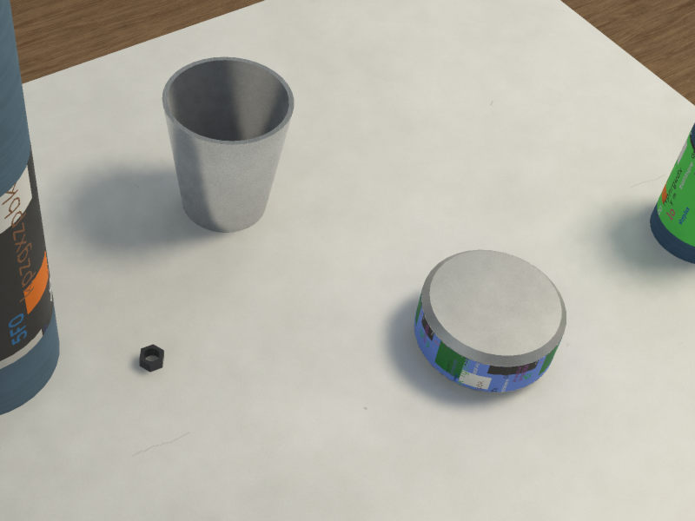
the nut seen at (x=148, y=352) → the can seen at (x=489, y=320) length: 19 centimetres.
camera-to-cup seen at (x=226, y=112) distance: 68 centimetres.
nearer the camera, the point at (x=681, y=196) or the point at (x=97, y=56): The point at (x=681, y=196).
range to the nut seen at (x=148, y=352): 62 centimetres.
